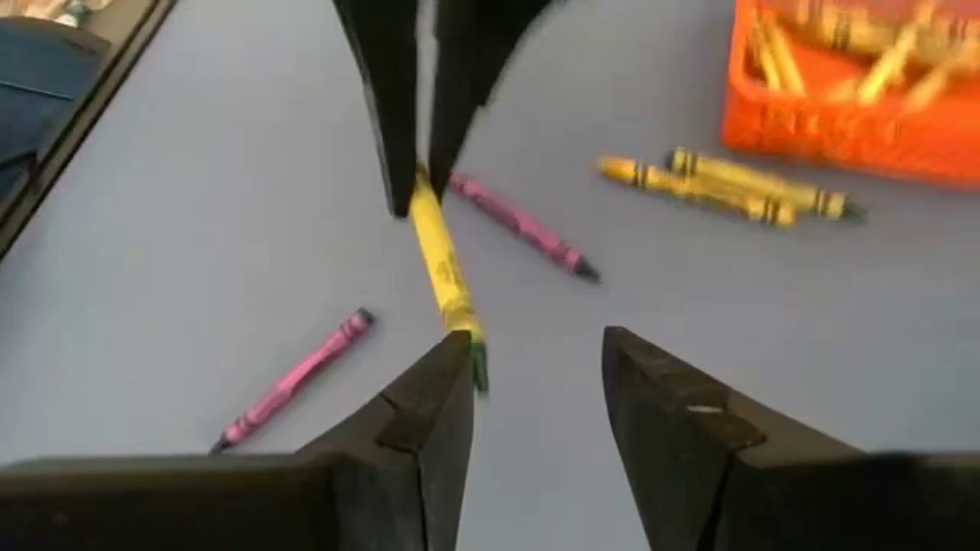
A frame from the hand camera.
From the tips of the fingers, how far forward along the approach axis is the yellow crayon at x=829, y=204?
about 0.126m
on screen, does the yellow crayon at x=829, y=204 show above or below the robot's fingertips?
above
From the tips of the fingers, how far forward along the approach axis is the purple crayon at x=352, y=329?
about 0.109m
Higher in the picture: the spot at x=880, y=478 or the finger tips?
the finger tips
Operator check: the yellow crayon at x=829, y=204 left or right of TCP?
right
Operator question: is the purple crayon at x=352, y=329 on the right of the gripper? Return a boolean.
false
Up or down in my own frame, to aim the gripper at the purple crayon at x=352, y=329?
down
